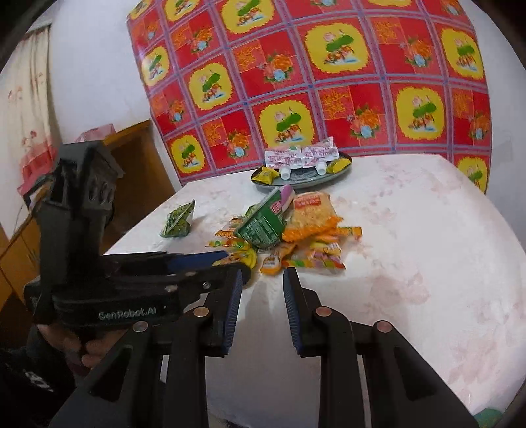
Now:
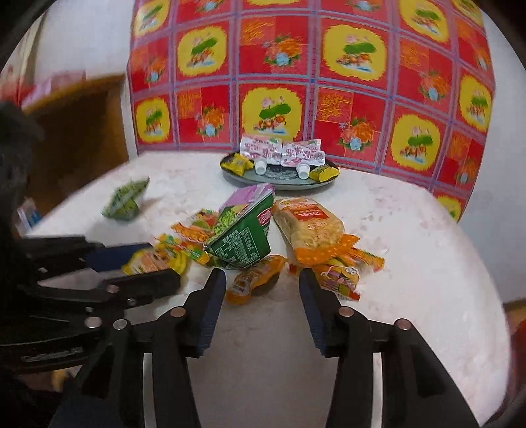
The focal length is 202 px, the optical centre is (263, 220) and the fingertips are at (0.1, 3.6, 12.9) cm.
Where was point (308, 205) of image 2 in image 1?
[313, 197]
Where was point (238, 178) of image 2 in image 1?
[267, 186]
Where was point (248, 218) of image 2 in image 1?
[263, 209]
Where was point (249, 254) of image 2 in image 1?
[269, 236]
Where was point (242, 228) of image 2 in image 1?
[259, 217]
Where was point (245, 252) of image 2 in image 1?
[266, 235]
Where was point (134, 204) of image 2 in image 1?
[186, 222]
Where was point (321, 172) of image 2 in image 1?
[334, 165]
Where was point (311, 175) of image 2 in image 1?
[327, 170]
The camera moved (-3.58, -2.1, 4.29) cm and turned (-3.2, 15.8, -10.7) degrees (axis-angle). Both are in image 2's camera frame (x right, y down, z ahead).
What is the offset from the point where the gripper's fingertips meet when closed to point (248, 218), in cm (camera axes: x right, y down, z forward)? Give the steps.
Same point in image 1: (263, 209)
Lens distortion: small
Corrected for the turn = (263, 209) rotated by (3.2, -15.8, 10.7) degrees = (209, 192)
Shift in x = 209 - 248 = -39 px
Pixels from centre = 209 - 263 = -54 px
Depth = (focal length × move right - pixels from centre × move ahead) / shift = (202 × (-3.58) - (-54) × 4.29) / (-39) = (-723.16 - (-231.66)) / (-39) = -491.5 / (-39) = 12.6 cm
Right of the camera = (x - centre x) × depth / focal length = (248 - 263) × 12.6 / 202 = -0.9 cm
Down from the camera = (y - centre y) × depth / focal length = (218 - 220) × 12.6 / 202 = -0.1 cm
Offset = (right, down, depth) - fingertips = (-0.9, -0.1, 12.6) - (0.1, 3.6, 12.9) = (-1.0, -3.7, -0.3) cm
Is that point where the fingertips would close? no
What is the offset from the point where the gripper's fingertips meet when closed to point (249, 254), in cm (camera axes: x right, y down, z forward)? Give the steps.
Same point in image 1: (269, 236)
Lens distortion: small
Corrected for the turn = (269, 236) rotated by (3.2, -15.8, 10.7) degrees = (211, 221)
Shift in x = 211 - 249 = -38 px
Pixels from centre = 211 - 263 = -52 px
Depth = (focal length × move right - pixels from centre × move ahead) / shift = (202 × (-3.58) - (-52) × 4.29) / (-38) = (-723.16 - (-223.08)) / (-38) = -500.08 / (-38) = 13.2 cm
Right of the camera = (x - centre x) × depth / focal length = (249 - 263) × 13.2 / 202 = -0.9 cm
Down from the camera = (y - centre y) × depth / focal length = (254 - 220) × 13.2 / 202 = 2.2 cm
Offset = (right, down, depth) - fingertips = (-0.9, 2.2, 13.2) - (0.1, 3.6, 12.9) = (-1.0, -1.4, 0.3) cm
Is that point where the fingertips would close? maybe
